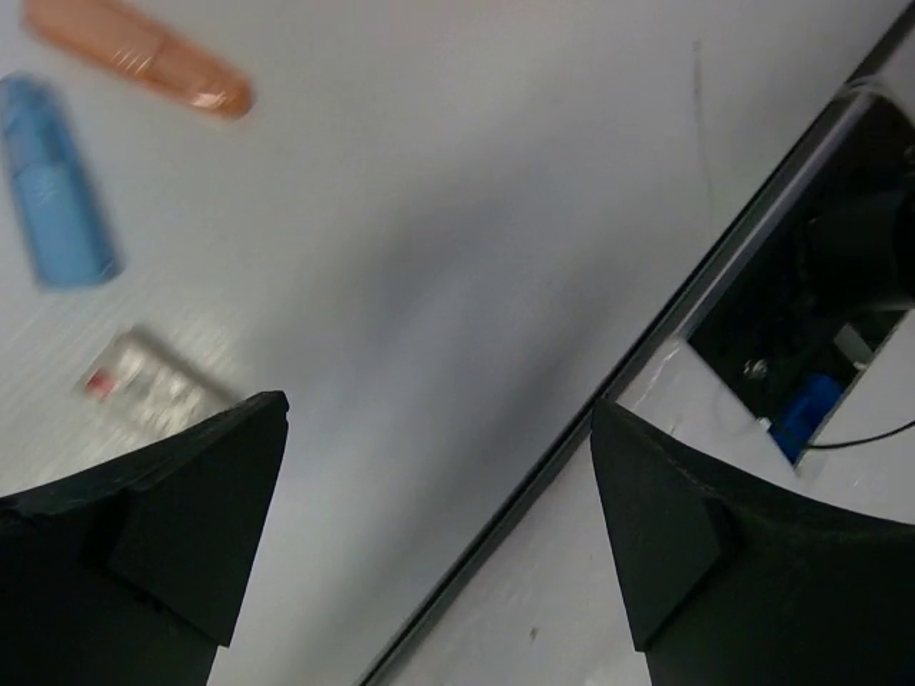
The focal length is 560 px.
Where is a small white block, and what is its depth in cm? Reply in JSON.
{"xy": [145, 388], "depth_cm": 22.7}
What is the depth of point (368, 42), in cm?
26.0
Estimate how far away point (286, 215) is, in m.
0.253
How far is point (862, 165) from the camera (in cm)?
33.0
